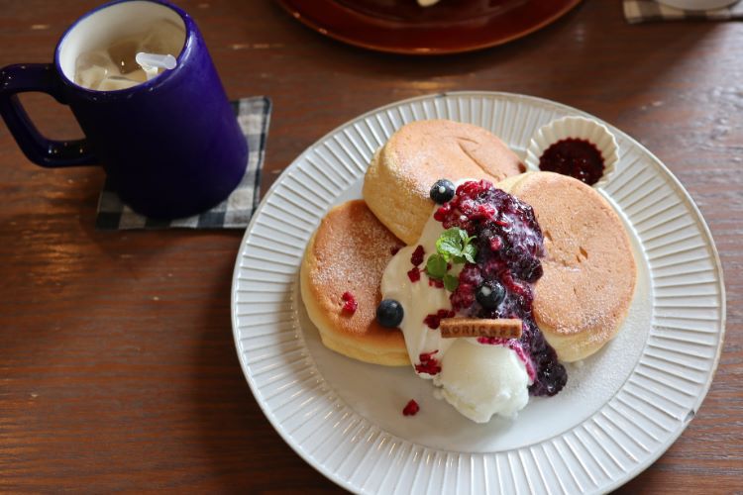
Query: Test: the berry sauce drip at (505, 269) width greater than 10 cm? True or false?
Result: false
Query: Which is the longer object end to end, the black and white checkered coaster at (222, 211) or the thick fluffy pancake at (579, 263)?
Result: the black and white checkered coaster
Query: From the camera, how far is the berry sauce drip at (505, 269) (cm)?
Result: 48.6 cm
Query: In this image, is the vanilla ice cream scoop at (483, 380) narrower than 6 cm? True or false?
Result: true
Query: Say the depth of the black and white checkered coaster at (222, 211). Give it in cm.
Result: 59.9 cm
